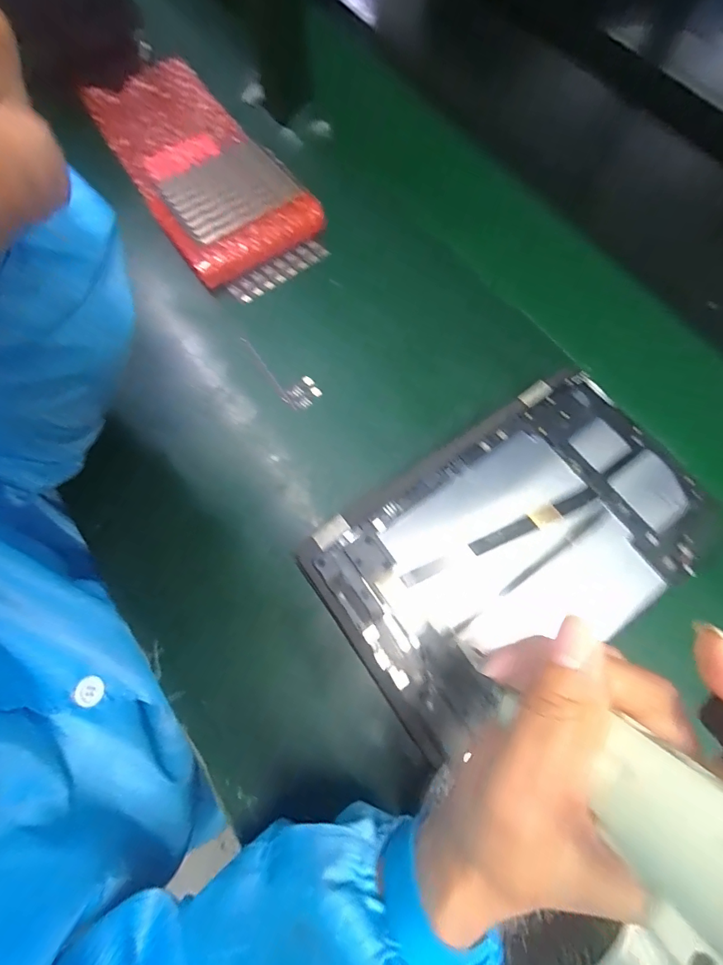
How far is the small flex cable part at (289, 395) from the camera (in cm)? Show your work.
Endpoints: (245, 347), (322, 393)
Actual span ≈ 7.4 cm
Span in pixels = √((322 − 245)² + (393 − 347)²) = 90 px
Focal length ≈ 440 px
Depth = focal length × actual span ÷ span in pixels = 440 × 7.4 ÷ 90 = 36.2 cm
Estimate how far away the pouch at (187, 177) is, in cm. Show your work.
Endpoints: (144, 67), (294, 274)
Actual span ≈ 25.2 cm
Span in pixels = √((294 − 144)² + (274 − 67)²) = 256 px
Depth = focal length × actual span ÷ span in pixels = 440 × 25.2 ÷ 256 = 43.3 cm
